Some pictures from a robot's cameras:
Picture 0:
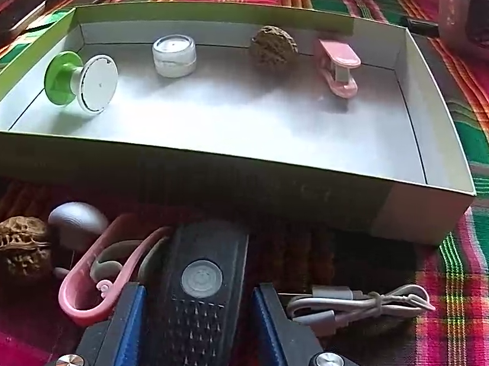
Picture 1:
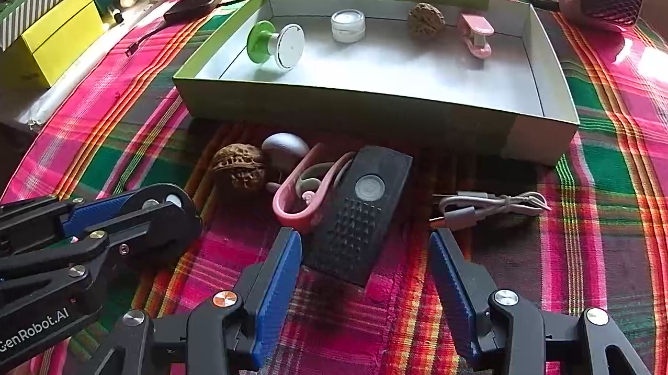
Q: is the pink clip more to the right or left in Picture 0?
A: left
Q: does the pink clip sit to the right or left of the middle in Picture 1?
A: right
